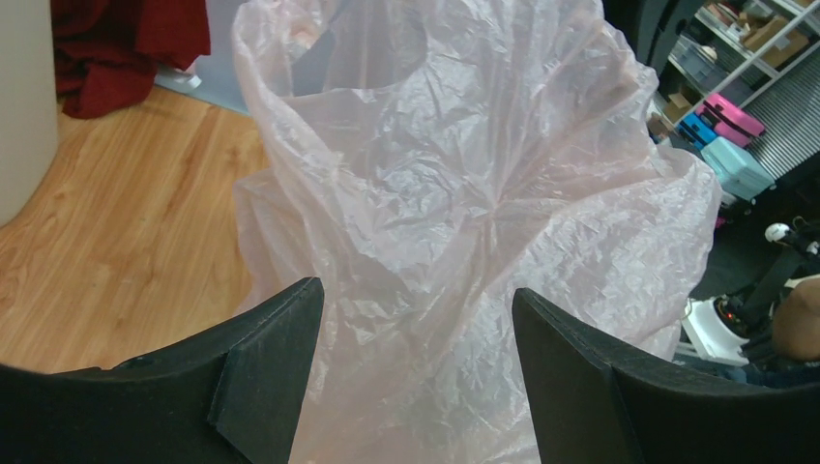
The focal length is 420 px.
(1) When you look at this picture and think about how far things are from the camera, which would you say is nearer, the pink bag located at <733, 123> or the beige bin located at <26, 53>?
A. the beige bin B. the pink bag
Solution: A
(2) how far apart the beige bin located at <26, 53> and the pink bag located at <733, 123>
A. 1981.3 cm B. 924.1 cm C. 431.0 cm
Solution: C
